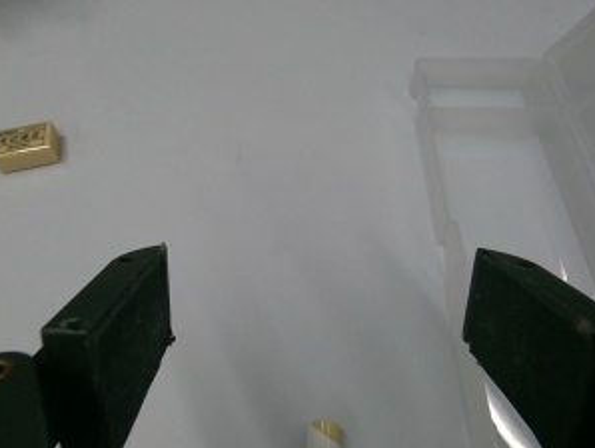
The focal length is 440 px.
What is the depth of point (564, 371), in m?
0.070
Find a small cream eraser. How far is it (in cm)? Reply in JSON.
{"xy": [24, 145], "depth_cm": 23.6}
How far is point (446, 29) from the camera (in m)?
0.303
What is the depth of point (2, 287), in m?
0.204
